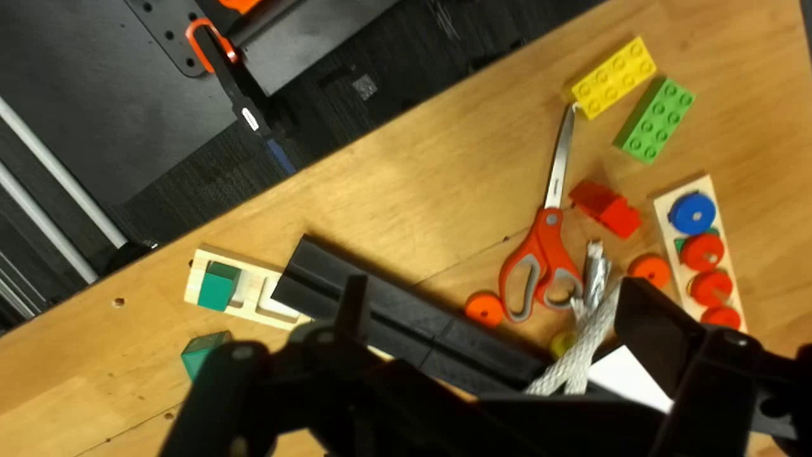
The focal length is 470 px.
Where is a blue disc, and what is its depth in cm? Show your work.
Position in the image: (694, 212)
Edge pixels: (682, 233), (703, 193)
Size in pixels = sqrt((703 - 682)^2 + (233 - 193)^2) = 45 px
Physical size: about 3.9 cm
Depth = focal length * physical size / size in pixels = 470 * 3.9 / 45 = 40.7 cm
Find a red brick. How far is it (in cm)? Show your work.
Position in the image: (609, 207)
Edge pixels: (596, 221), (616, 193)
Size in pixels = sqrt((616 - 596)^2 + (221 - 193)^2) = 34 px
Physical size: about 2.7 cm
Depth = focal length * physical size / size in pixels = 470 * 2.7 / 34 = 37.3 cm
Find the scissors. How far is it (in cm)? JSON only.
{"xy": [550, 241], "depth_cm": 42.7}
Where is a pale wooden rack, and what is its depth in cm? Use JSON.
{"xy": [663, 204], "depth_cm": 42.2}
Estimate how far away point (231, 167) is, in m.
1.353
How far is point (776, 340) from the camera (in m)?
0.492
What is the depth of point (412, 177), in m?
0.408
